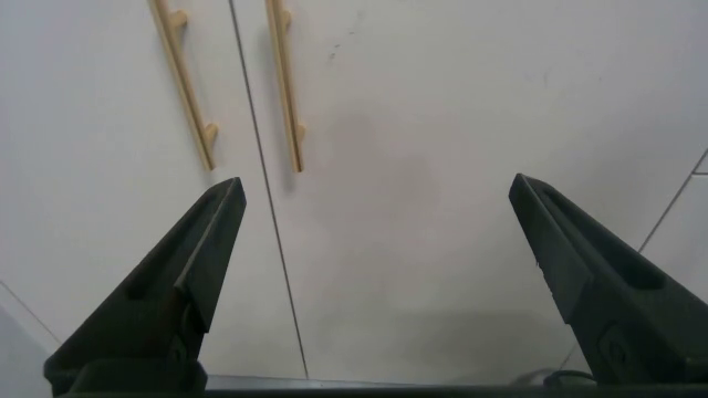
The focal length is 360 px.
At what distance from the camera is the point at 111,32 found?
0.852ft

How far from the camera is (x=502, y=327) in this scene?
49.5 centimetres

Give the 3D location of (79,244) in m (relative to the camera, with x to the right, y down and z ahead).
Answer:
(-0.320, 0.049, 0.407)

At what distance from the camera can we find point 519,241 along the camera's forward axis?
0.385 metres

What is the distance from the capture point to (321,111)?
11.67 inches

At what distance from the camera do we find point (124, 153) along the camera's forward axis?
32.7 cm

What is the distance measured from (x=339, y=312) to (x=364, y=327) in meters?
0.052

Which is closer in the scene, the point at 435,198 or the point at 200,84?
the point at 200,84

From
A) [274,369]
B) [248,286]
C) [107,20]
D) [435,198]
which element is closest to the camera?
[107,20]

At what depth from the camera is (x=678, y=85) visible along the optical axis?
27.3 cm

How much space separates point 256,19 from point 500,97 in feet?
0.642

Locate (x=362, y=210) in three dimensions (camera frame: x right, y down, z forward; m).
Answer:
(0.008, 0.008, 0.365)

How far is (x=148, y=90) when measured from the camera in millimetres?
289

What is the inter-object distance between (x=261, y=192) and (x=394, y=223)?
14.0 cm

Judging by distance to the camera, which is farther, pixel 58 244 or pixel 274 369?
pixel 274 369

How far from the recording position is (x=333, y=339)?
53.3cm

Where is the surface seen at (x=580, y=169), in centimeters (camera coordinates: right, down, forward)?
(20.8, -3.1, 32.4)

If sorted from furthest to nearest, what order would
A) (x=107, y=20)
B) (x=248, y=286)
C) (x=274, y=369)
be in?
1. (x=274, y=369)
2. (x=248, y=286)
3. (x=107, y=20)

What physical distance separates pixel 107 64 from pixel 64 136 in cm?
9.5

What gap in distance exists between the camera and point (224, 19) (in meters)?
0.253

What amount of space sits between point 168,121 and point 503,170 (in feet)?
0.994

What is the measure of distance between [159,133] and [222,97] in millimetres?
73
